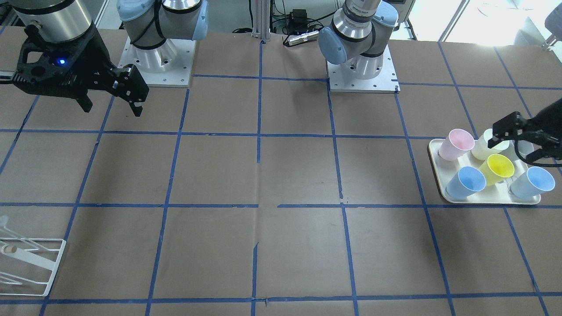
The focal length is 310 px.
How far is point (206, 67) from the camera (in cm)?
110.3
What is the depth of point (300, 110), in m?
1.031
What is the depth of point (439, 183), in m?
0.909
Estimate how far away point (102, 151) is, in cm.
91.3
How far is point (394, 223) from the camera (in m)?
0.848
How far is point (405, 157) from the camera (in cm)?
95.4
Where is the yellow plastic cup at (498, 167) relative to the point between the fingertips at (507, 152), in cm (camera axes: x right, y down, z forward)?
13.5, 4.0, 21.8
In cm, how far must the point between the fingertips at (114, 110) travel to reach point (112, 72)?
10.6
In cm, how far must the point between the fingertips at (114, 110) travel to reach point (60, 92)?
16.9
